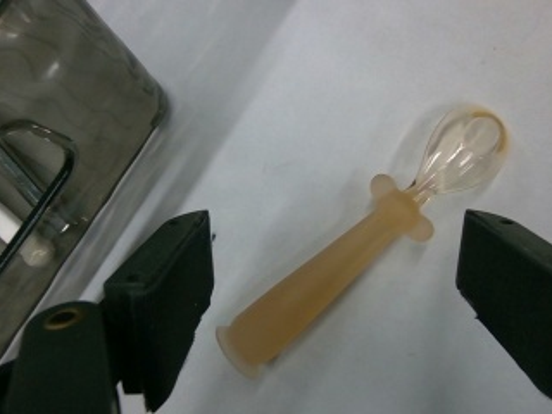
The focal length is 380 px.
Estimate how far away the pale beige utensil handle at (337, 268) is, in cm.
12.7
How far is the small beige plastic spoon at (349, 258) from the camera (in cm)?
13.8
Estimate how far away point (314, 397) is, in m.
0.13
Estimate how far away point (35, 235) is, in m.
0.11
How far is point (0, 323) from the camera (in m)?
0.12
